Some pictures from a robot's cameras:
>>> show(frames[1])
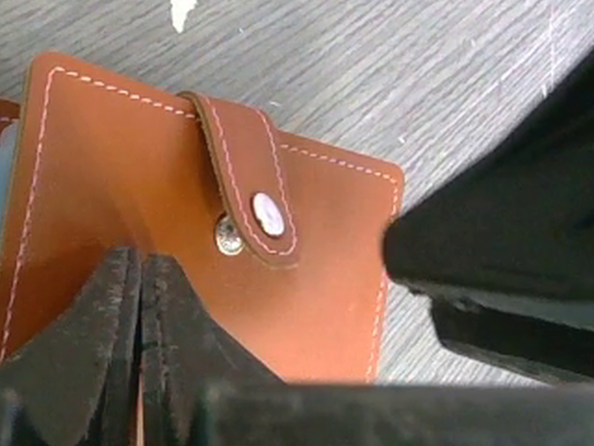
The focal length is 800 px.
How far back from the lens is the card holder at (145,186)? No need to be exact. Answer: 15 cm
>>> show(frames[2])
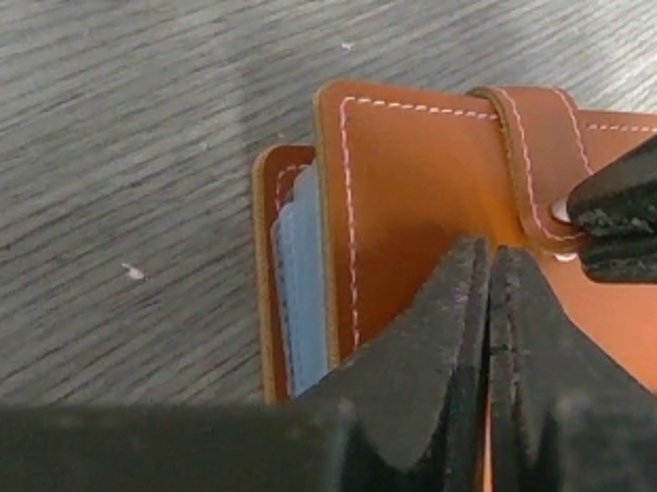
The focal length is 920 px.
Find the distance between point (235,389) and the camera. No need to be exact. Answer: 15 cm
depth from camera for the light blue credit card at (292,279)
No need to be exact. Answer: 15 cm
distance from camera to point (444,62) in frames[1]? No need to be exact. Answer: 27 cm
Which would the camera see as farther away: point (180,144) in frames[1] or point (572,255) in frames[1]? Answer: point (180,144) in frames[1]
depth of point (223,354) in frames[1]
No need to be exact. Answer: 9 cm
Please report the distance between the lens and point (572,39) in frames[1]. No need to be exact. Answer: 35 cm
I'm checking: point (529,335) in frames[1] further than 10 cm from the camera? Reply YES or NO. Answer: YES
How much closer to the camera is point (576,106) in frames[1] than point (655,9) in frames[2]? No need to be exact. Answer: 9 cm
